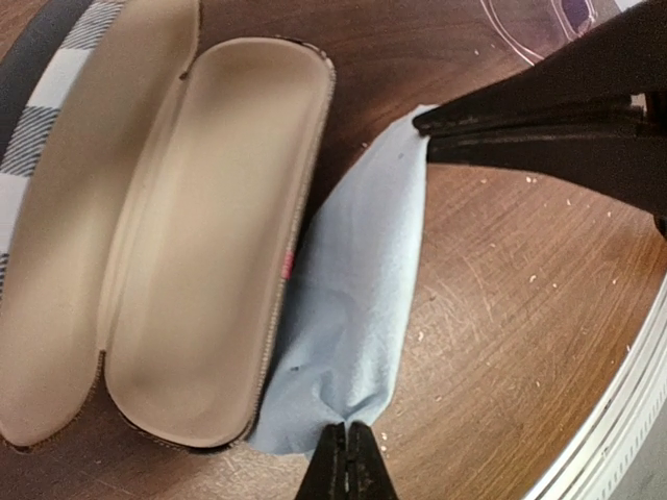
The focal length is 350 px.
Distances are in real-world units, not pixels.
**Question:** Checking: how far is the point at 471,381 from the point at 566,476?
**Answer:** 15.0 centimeters.

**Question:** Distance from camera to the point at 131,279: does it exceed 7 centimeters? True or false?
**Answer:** True.

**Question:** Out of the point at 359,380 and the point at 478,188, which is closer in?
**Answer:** The point at 359,380.

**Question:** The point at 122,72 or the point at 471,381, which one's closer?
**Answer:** The point at 122,72.

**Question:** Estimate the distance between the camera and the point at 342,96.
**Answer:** 15.6 centimeters.

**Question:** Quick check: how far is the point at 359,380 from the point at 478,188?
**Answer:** 13.4 centimeters.

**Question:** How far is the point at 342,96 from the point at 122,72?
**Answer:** 10.4 centimeters.

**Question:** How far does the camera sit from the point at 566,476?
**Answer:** 19.8 centimeters.

